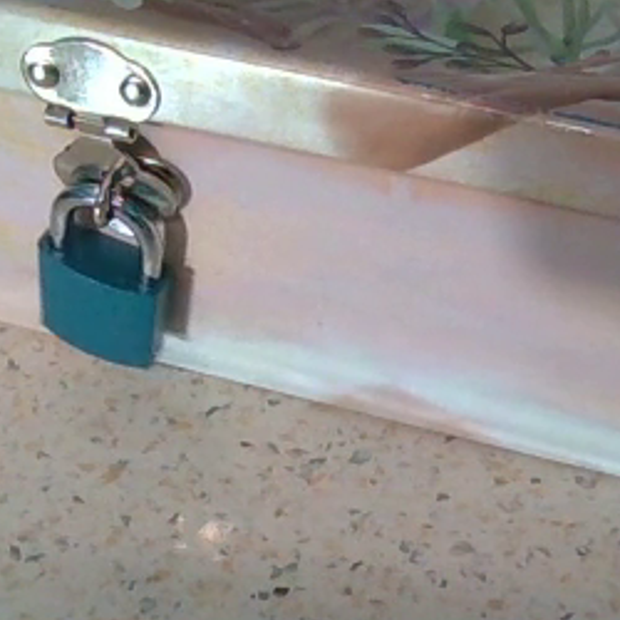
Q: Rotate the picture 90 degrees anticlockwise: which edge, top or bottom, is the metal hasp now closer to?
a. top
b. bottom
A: b
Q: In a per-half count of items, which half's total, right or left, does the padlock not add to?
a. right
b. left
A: a
